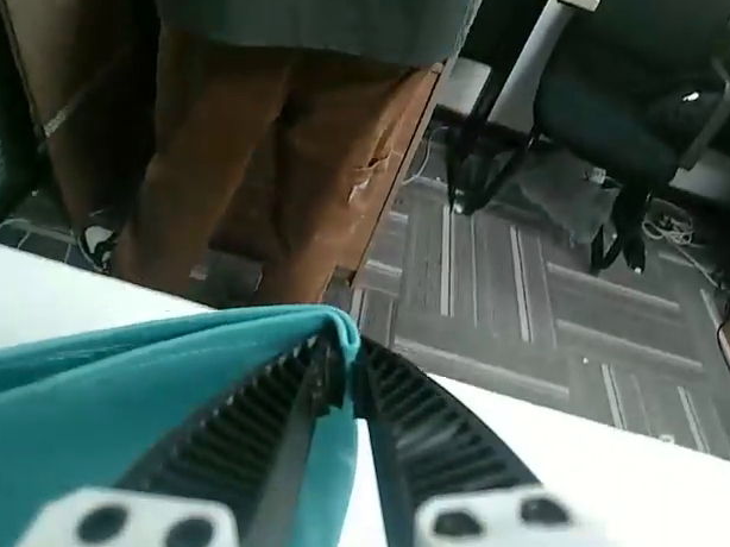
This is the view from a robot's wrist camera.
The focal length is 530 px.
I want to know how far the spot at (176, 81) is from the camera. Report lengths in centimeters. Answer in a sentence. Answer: The depth of the spot at (176, 81) is 86.6 centimeters.
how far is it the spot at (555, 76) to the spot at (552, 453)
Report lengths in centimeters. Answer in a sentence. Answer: distance from the spot at (555, 76) to the spot at (552, 453) is roughly 160.4 centimeters
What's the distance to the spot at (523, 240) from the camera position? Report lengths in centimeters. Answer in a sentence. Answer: Seen from the camera, the spot at (523, 240) lies at a depth of 200.1 centimeters.
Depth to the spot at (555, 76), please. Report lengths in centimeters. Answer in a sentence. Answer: From the lens, the spot at (555, 76) is about 170.5 centimeters away.
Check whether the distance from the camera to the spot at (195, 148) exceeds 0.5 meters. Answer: Yes.
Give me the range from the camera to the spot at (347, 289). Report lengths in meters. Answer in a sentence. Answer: In camera coordinates, the spot at (347, 289) has a depth of 1.578 meters.
